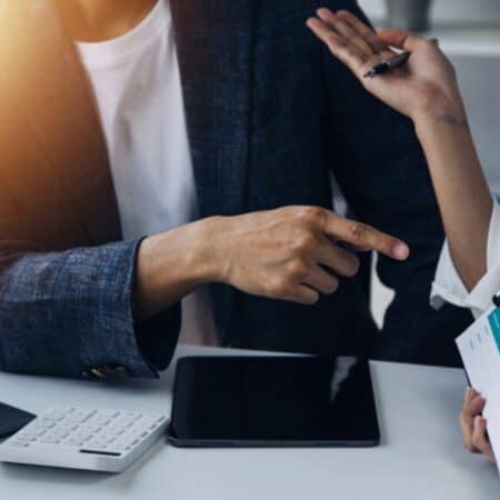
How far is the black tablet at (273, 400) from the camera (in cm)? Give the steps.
Endpoints: (171, 400), (375, 401)
True size ≈ 25.7 cm
Size in pixels = √((375 − 171)² + (401 − 400)²) = 204 px
Focal length ≈ 1630 px
Depth = focal length × true size ÷ size in pixels = 1630 × 25.7 ÷ 204 = 205.3 cm
